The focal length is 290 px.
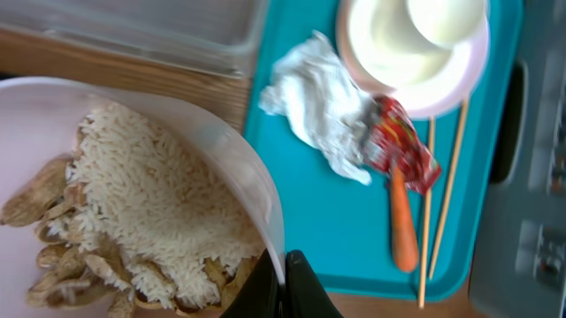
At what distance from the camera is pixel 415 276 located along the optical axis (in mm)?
357

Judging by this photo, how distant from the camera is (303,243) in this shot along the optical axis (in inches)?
13.16

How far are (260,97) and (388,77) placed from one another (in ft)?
0.487

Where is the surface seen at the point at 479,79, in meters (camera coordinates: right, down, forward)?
(0.245, -0.100, 0.356)

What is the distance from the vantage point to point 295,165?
12.86 inches

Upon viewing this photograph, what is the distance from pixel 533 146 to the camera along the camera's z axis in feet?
1.046

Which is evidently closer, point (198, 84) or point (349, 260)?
point (198, 84)

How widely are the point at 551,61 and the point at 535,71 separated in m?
0.016

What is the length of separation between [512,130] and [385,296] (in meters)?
0.252

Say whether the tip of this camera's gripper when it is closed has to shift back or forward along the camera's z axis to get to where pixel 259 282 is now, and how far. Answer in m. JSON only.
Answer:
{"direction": "back", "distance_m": 0.026}

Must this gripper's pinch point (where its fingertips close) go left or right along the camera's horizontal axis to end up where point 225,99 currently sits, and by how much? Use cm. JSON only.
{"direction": "left", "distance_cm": 6.3}

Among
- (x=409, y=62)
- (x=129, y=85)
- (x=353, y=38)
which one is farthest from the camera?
(x=409, y=62)

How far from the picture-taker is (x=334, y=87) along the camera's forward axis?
0.301 meters

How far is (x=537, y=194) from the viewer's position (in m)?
0.311

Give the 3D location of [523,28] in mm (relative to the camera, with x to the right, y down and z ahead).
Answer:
(288, -157, 341)

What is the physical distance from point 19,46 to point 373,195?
401mm

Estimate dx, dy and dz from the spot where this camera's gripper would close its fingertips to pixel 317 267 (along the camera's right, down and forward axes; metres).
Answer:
(0.041, 0.093, 0.244)

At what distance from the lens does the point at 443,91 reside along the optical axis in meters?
0.341

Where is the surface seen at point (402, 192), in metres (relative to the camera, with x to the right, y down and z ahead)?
(0.137, 0.037, 0.330)

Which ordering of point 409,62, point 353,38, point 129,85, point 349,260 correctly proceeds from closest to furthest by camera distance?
1. point 353,38
2. point 129,85
3. point 409,62
4. point 349,260

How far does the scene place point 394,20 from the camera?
0.264 metres

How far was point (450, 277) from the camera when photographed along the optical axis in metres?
0.362

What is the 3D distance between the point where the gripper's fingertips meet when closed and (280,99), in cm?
21.4

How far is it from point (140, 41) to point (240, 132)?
0.134m

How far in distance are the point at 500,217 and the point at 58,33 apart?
1.737 ft

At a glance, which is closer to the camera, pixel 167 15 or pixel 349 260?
pixel 167 15
